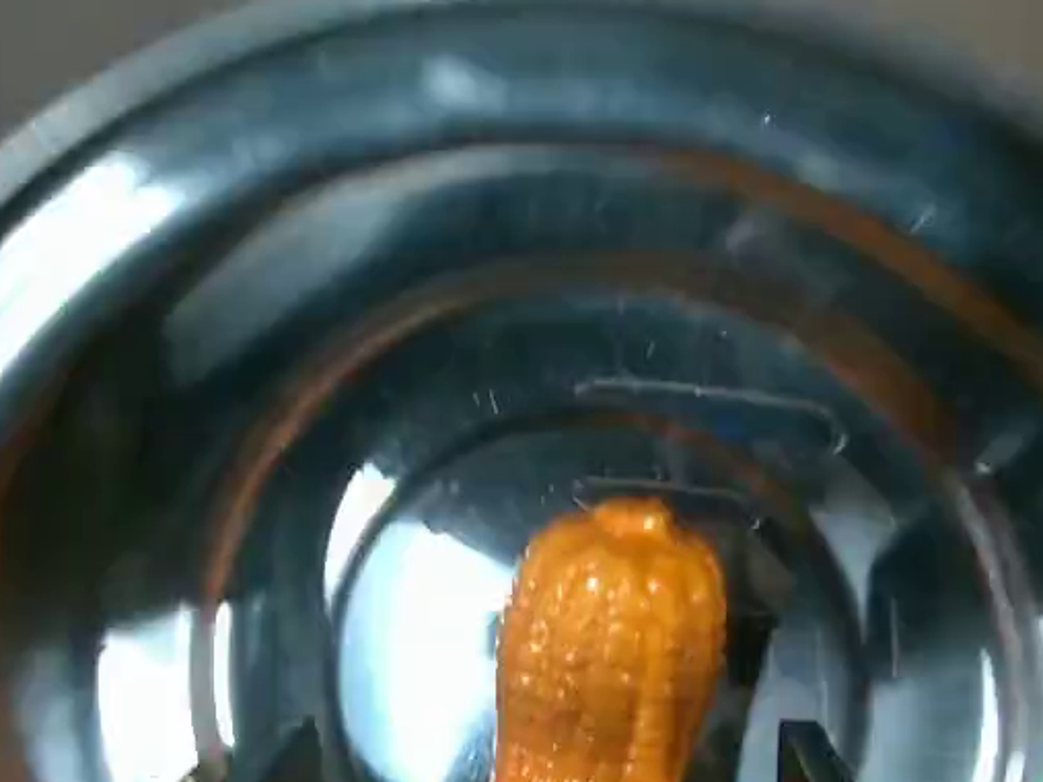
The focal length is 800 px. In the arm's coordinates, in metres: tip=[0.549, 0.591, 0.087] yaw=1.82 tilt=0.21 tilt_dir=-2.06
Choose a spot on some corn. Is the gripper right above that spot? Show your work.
Corn: at (603, 651)
Going straight down, the gripper lands at: (554, 728)
Offset right in the picture ≈ 0.010 m
Offset up in the picture ≈ 0.016 m
Picture right, in the arm's axes = (cos(yaw), sin(yaw)) = (cos(1.82), sin(1.82)) = (-0.247, 0.969)
Picture up, in the arm's axes = (-sin(yaw), cos(yaw)) = (-0.969, -0.247)
Move = offset right × picture right + offset up × picture up = 0.010 × (-0.247, 0.969) + 0.016 × (-0.969, -0.247) = (-0.018, 0.006) m
Target = tip + move = (0.549, 0.591) + (-0.018, 0.006) = (0.531, 0.597) m
Length of the move = √((-0.018)² + 0.006²) = 0.019 m
Lined up (within 0.02 m)? 0.019 < 0.02, so yes
